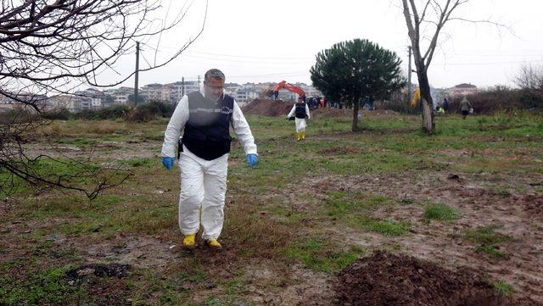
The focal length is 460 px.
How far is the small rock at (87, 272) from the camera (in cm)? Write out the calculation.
Endpoints: (77, 272), (94, 270)
Real span ≈ 16.0 cm
Apparent span = √((94 − 77)² + (272 − 270)²) = 17 px
Depth = focal length × real span ÷ apparent span = 460 × 16.0 ÷ 17 = 432.9 cm
